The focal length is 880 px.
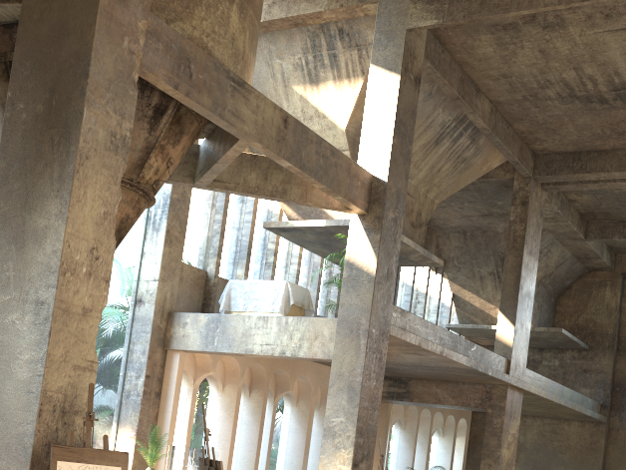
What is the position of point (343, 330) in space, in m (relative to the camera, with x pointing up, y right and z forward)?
(-1.54, 0.49, 14.19)

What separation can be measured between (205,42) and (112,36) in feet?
9.21

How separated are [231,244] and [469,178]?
1500 inches

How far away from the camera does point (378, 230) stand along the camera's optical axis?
47.1ft

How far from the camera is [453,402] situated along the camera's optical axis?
20.5 metres

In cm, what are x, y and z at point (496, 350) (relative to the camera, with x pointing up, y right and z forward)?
(-268, 432, 2036)

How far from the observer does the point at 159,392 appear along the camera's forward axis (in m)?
16.5

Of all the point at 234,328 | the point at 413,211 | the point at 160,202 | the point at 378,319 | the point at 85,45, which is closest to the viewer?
the point at 85,45

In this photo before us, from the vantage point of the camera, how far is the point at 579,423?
91.0 feet

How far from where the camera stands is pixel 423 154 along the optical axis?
754 inches

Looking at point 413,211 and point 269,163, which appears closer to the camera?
point 269,163

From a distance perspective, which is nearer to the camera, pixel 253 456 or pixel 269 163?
pixel 269 163

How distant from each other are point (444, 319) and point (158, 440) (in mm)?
14147

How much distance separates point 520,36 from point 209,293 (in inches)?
295

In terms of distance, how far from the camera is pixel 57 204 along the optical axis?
813cm

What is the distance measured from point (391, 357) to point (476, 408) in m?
3.89

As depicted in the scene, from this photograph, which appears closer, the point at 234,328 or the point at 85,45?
the point at 85,45

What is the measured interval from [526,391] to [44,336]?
50.4ft

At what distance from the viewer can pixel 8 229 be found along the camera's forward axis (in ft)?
27.5

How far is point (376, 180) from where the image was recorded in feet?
48.1

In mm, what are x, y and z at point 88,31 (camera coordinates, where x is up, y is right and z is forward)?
(1811, -2042, 8477)

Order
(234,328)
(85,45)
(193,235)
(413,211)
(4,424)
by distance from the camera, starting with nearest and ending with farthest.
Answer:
1. (4,424)
2. (85,45)
3. (234,328)
4. (413,211)
5. (193,235)

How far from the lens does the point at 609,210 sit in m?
24.5
